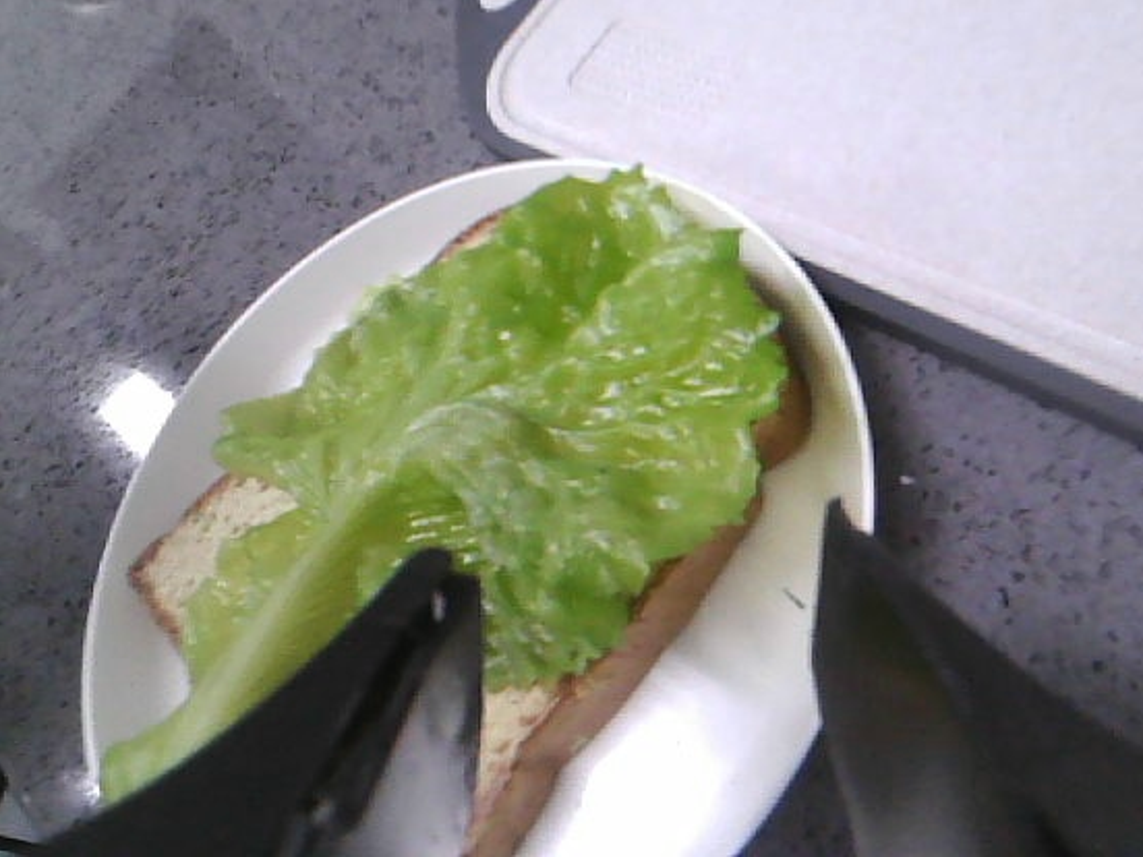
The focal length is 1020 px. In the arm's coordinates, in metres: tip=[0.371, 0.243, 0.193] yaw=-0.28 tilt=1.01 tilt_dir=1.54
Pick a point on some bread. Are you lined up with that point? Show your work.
Bread: at (537, 727)
Spot straight below the gripper: (800, 741)
Gap right in the picture ~ -0.047 m
Gap up in the picture ~ 0.006 m
Picture right, in the arm's axes = (cos(yaw), sin(yaw)) = (cos(-0.28), sin(-0.28)) = (0.961, -0.276)
Picture up, in the arm's axes = (-sin(yaw), cos(yaw)) = (0.276, 0.961)
Move = gap right * picture right + gap up * picture up = -0.047 * (0.961, -0.276) + 0.006 * (0.276, 0.961) = (-0.044, 0.019) m
New position = tip + move = (0.371, 0.243) + (-0.044, 0.019) = (0.327, 0.262) m
Distance to move = sqrt((-0.044)**2 + 0.019**2) = 0.048 m
Lined up (within 0.02 m)? 0.048 >= 0.02, so no
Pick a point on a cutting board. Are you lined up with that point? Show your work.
Cutting board: at (992, 90)
Spot straight below the gripper: (800, 741)
Gap right in the picture ~ 0.058 m
Gap up in the picture ~ 0.136 m
Picture right, in the arm's axes = (cos(yaw), sin(yaw)) = (cos(-0.28), sin(-0.28)) = (0.961, -0.276)
Picture up, in the arm's axes = (-sin(yaw), cos(yaw)) = (0.276, 0.961)
Move = gap right * picture right + gap up * picture up = 0.058 * (0.961, -0.276) + 0.136 * (0.276, 0.961) = (0.093, 0.115) m
New position = tip + move = (0.371, 0.243) + (0.093, 0.115) = (0.464, 0.358) m
Distance to move = sqrt(0.093**2 + 0.115**2) = 0.148 m
Lined up (within 0.02 m)? 0.148 >= 0.02, so no
